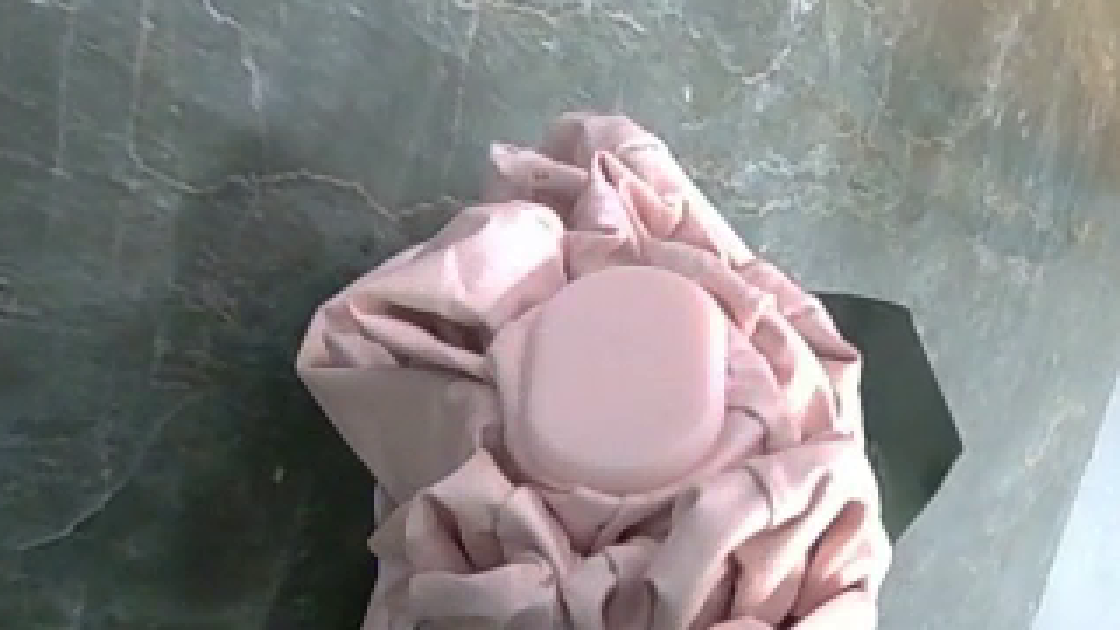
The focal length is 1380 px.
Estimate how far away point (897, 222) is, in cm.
32.0
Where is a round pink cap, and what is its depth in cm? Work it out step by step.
Position in the image: (624, 372)
Opposite edges: (520, 366), (725, 392)
Size in pixels = √((725 − 520)² + (392 − 366)²) = 207 px
Actual size ≈ 1.5 cm
Distance = focal length × actual size ÷ size in pixels = 1380 × 1.5 ÷ 207 = 10.0 cm
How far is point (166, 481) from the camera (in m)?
0.132
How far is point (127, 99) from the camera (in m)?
0.115
